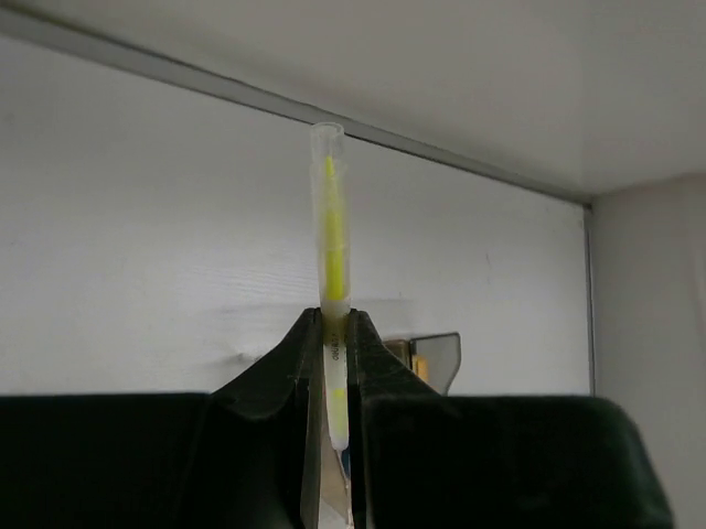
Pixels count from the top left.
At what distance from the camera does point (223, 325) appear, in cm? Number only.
39.8
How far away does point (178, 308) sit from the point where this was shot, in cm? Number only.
37.7
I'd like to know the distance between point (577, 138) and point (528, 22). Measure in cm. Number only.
26.7
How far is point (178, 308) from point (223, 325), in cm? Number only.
4.3
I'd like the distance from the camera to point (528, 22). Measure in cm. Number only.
34.9
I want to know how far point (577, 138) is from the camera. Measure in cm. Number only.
56.6
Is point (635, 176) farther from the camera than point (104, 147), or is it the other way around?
point (635, 176)
